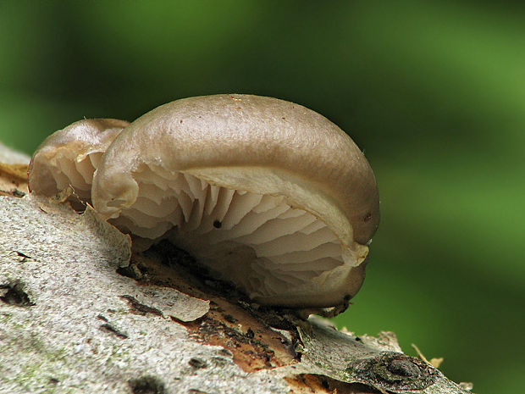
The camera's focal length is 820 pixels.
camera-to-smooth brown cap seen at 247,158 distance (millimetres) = 121
